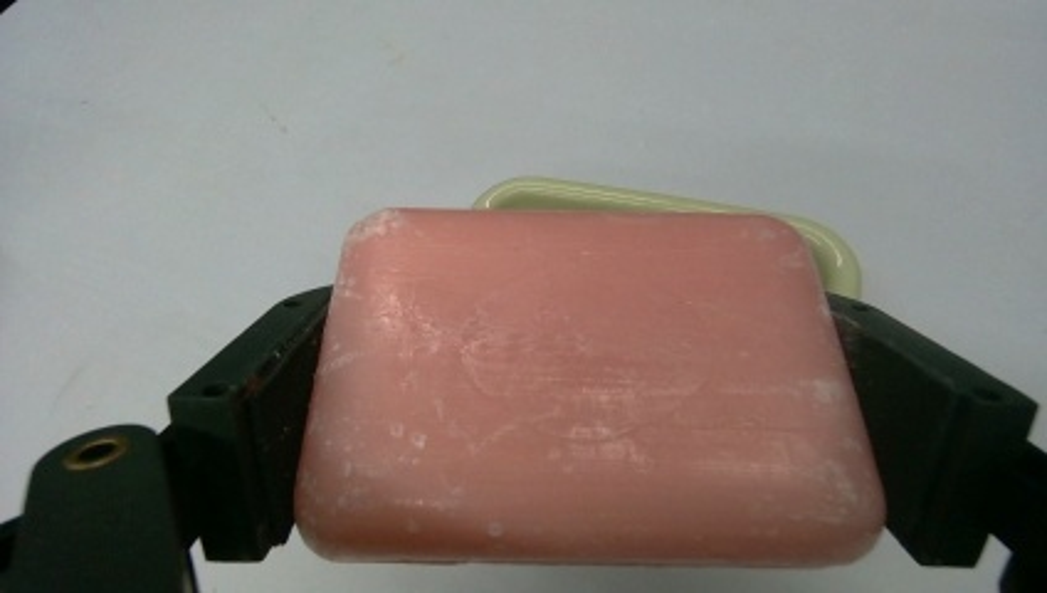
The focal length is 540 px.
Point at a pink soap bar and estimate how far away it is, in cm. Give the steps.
Position in the image: (586, 403)
Endpoints: (316, 384), (851, 390)
Apparent span = sqrt((851 - 316)^2 + (390 - 384)^2) = 535 px
True span ≈ 7.0 cm
Depth = focal length * true span / apparent span = 540 * 7.0 / 535 = 7.1 cm
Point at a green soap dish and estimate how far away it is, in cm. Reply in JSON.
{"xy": [524, 191], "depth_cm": 18.7}
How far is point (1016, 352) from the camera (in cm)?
16.1
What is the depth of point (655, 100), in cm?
24.0
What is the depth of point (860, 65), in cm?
22.7
